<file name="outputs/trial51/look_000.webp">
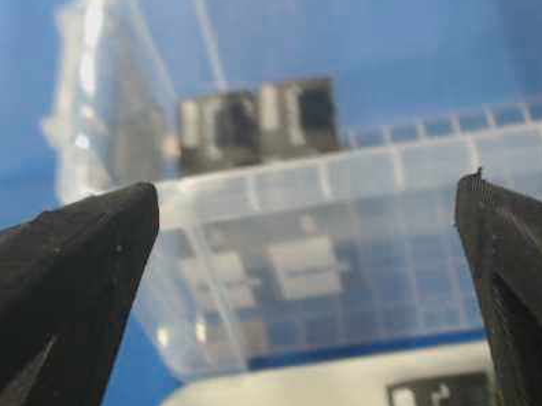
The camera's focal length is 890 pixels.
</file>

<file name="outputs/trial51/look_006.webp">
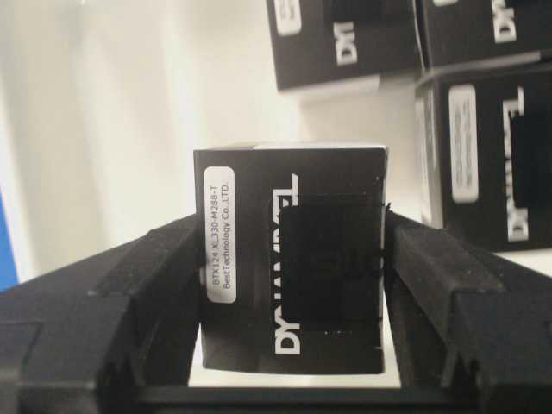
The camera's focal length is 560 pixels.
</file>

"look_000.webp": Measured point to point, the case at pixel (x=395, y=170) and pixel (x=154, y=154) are 185 millimetres apart.
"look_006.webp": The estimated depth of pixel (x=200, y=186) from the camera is 137 millimetres.
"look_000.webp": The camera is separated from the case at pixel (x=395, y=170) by 359 millimetres.
